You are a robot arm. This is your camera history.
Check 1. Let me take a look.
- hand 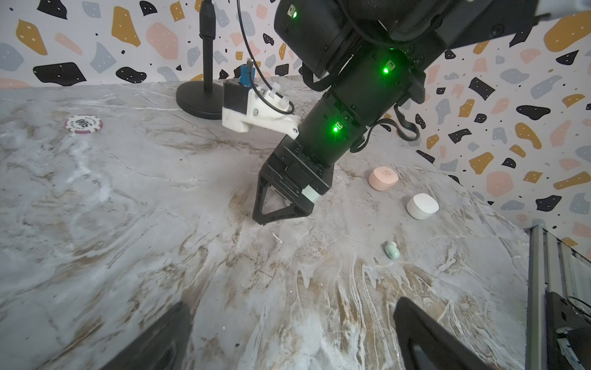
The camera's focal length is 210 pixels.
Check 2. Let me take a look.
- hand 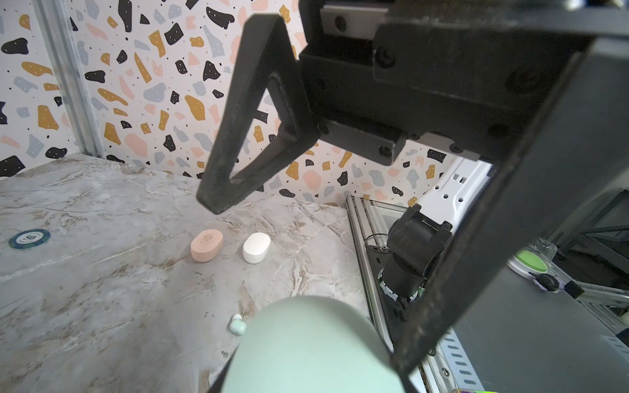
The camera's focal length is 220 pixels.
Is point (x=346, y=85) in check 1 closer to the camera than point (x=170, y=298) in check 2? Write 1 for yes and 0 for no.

1

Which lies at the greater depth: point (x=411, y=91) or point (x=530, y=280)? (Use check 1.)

point (x=530, y=280)

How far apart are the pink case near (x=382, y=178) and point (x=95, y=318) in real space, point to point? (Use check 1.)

42.1 cm

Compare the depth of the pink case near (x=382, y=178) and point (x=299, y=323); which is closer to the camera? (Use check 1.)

point (x=299, y=323)

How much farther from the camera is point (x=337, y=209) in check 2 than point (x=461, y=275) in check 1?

27.8 cm

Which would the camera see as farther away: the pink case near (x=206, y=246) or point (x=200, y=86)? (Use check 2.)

point (x=200, y=86)

